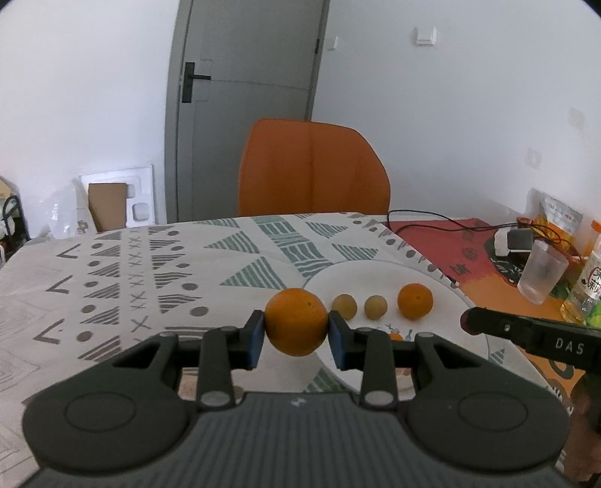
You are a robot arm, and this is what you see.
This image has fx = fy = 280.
Question: Please tell me whether point 378,46 or point 227,148 is farther from the camera.
Answer: point 227,148

Question: How much more depth does point 475,55 have than point 123,358, in inches? A rough figure will do.
Answer: 22 inches

Question: Give an estimate of the distance between point 227,148 and point 378,46. (Unit: inches) A rough figure will do.
Answer: 39 inches

